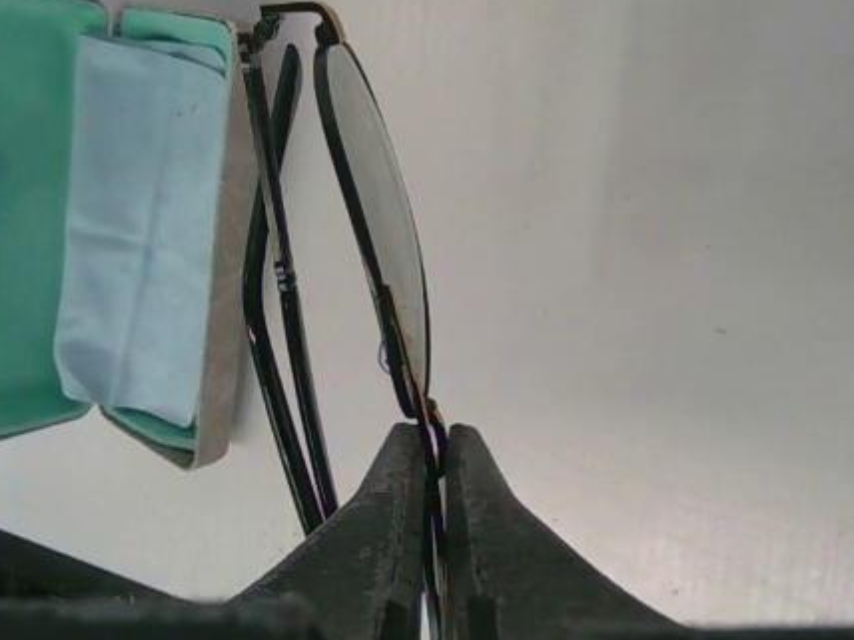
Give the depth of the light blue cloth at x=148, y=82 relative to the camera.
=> 29 centimeters
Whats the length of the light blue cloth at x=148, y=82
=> 13 centimeters
